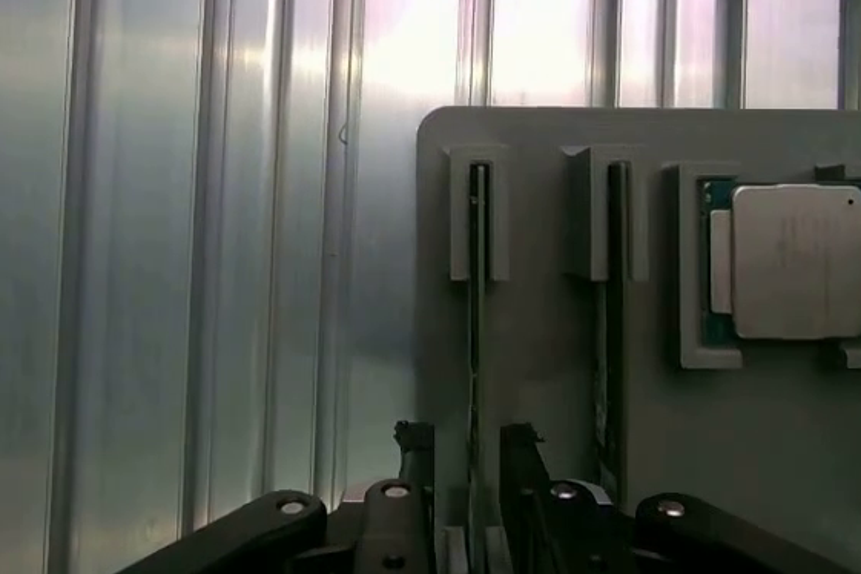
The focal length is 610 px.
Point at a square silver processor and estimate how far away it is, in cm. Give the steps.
Pixel: (798, 235)
Edge pixels: (799, 184), (799, 339)
Apparent size = 339 - 184 = 155 px
Physical size ~ 4.3 cm
Depth = focal length * physical size / apparent size = 610 * 4.3 / 155 = 16.9 cm
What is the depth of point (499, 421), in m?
0.176
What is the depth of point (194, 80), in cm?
18.3
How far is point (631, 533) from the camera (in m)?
0.096
